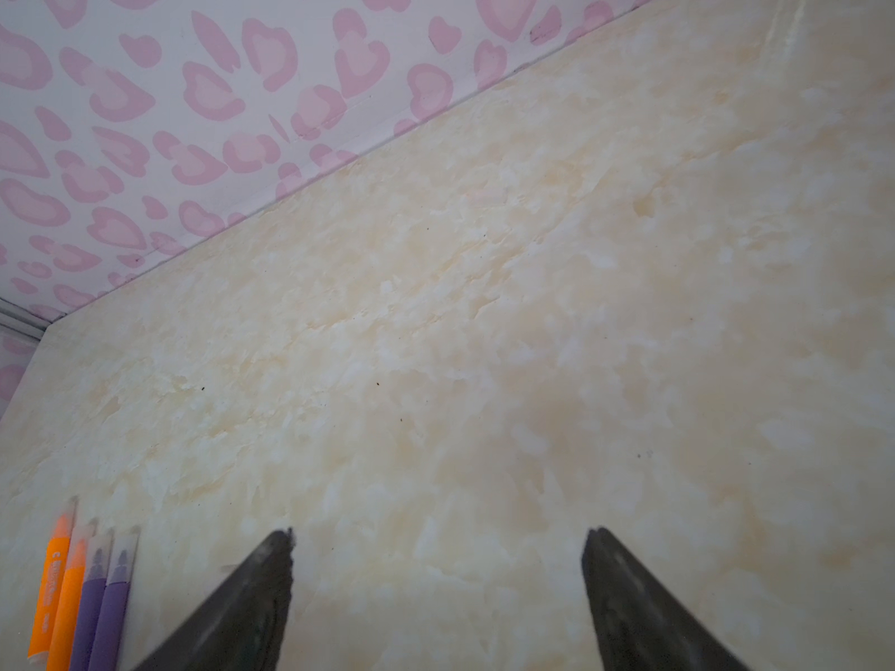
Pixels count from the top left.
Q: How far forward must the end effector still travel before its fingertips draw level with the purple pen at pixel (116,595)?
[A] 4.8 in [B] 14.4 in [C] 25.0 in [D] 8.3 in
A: A
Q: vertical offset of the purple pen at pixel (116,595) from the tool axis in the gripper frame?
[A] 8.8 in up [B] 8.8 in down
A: B
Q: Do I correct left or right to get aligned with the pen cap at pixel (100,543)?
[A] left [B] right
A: A
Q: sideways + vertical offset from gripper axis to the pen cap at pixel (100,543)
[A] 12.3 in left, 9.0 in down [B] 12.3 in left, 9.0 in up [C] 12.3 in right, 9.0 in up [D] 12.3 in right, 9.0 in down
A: A
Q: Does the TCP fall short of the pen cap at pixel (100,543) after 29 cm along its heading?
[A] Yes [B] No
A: B
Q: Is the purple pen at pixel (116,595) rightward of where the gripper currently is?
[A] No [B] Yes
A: A
